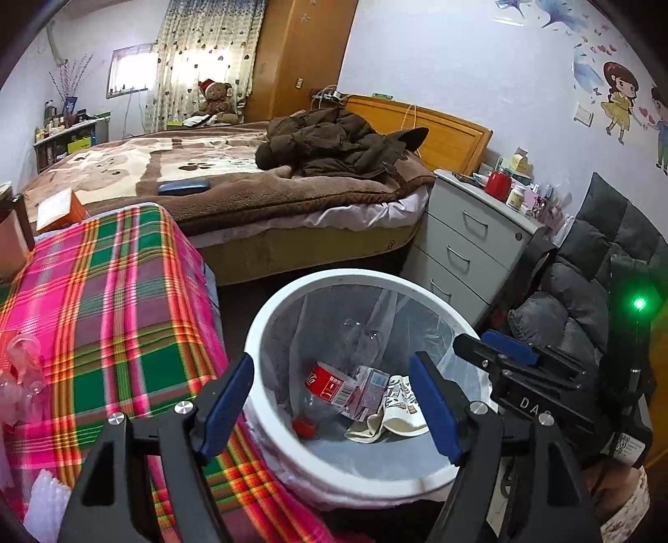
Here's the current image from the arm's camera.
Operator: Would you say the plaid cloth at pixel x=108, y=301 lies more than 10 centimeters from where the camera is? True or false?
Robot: true
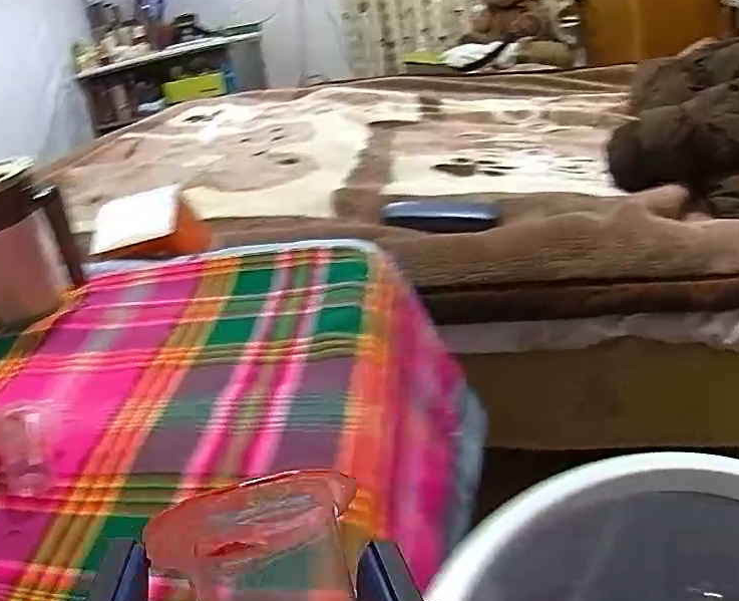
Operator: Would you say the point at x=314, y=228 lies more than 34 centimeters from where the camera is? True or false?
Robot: true
